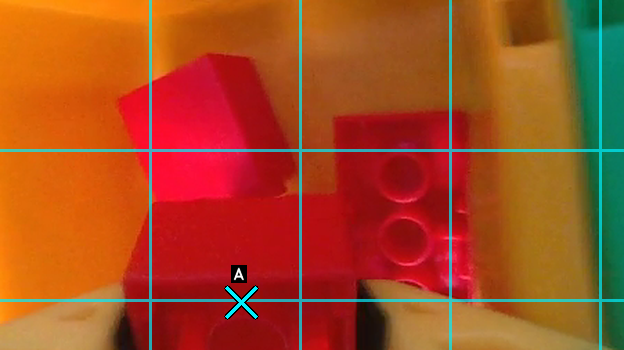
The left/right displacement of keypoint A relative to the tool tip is 0.2 cm to the left.
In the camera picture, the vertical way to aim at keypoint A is up.
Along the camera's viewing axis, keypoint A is 7.9 cm out.
